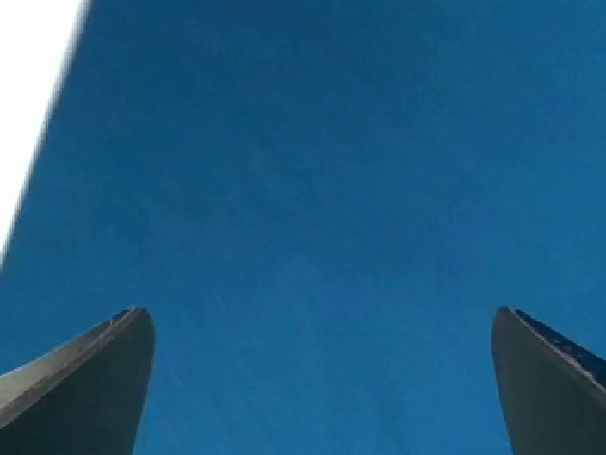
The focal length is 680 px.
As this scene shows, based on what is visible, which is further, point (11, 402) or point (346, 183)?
point (346, 183)

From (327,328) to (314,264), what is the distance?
2.6 cm

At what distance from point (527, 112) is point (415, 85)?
0.130ft

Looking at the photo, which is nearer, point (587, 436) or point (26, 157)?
point (587, 436)

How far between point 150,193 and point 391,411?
122 mm

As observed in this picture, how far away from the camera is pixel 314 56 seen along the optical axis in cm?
22.5

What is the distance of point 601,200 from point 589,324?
0.05 metres

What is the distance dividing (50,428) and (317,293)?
0.15 metres

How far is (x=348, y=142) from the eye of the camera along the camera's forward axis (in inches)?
9.15

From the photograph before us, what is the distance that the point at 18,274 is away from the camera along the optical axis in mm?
250

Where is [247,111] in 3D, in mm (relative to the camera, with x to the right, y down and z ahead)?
(-19, -39, 231)

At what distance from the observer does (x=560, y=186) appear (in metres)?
0.23

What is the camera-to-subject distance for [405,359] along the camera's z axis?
0.25 m

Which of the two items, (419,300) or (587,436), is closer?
(587,436)

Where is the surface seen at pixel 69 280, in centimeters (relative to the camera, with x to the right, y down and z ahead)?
(-8.5, 1.9, 25.0)

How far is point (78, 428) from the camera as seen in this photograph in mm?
109

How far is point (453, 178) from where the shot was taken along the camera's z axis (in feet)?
0.77

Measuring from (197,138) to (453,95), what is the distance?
8.8cm

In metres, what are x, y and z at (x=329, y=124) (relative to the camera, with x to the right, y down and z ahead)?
(0.009, -0.035, 0.231)

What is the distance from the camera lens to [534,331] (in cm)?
12.5

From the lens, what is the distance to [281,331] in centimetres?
25.3
